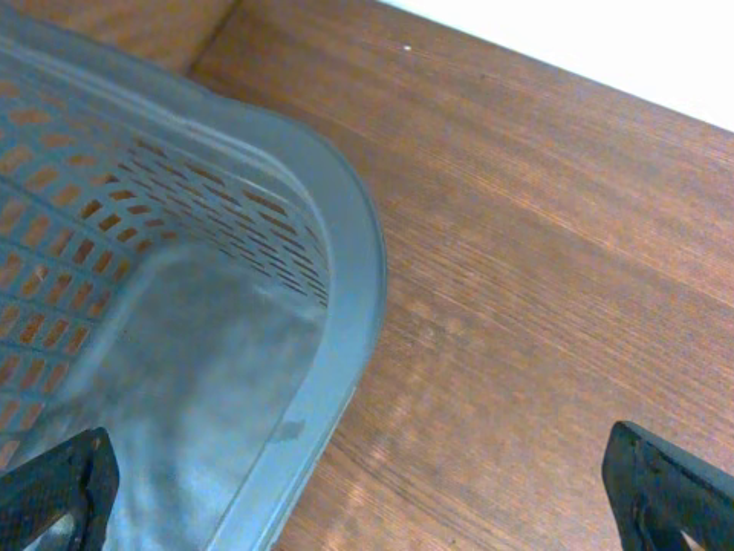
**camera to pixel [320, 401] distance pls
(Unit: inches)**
About 6.0 inches.

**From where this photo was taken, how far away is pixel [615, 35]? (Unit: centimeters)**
Estimated at 42.3 centimeters.

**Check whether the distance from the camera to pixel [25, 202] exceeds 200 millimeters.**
Yes.

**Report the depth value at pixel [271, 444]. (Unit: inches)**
It's 5.9 inches away.

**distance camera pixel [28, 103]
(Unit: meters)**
0.272 meters, roughly.

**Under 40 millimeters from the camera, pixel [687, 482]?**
No.

